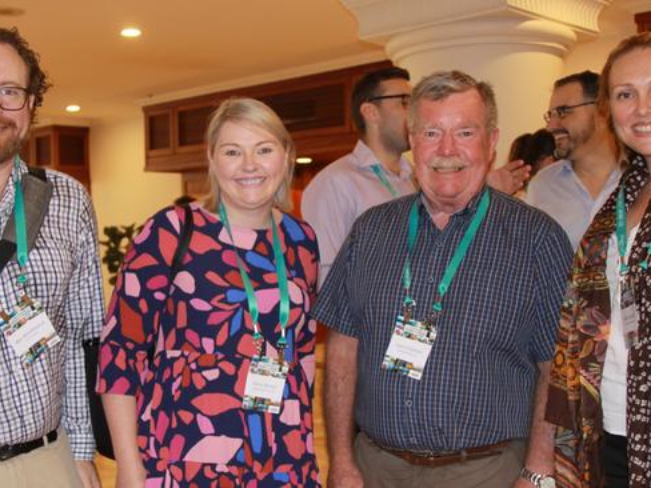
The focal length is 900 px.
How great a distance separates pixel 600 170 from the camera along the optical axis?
3.36 metres

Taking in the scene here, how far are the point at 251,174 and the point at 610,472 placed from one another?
3.61ft

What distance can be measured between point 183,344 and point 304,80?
723 centimetres

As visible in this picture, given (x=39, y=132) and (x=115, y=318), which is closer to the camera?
(x=115, y=318)

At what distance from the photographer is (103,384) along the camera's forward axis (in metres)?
2.13

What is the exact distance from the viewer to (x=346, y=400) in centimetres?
240

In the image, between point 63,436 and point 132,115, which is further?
point 132,115

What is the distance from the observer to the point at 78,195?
232 centimetres

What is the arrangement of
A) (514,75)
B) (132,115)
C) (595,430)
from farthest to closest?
1. (132,115)
2. (514,75)
3. (595,430)

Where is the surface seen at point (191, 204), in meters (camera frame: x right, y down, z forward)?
(-0.34, -0.10, 2.28)

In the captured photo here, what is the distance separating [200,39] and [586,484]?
20.2ft

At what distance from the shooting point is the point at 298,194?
1054 centimetres

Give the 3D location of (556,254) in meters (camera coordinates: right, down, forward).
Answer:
(0.57, 0.02, 2.22)

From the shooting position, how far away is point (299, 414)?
221 cm

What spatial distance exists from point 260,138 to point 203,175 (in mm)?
8602

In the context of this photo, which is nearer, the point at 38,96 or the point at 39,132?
the point at 38,96

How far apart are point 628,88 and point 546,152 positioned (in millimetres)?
1956

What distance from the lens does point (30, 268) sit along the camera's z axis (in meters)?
2.11

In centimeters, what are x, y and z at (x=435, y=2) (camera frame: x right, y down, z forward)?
(52, -114, 425)

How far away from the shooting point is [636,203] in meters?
2.14

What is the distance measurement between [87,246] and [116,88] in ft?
26.4

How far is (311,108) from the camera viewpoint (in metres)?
9.11

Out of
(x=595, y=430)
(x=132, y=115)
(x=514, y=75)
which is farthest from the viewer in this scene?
(x=132, y=115)
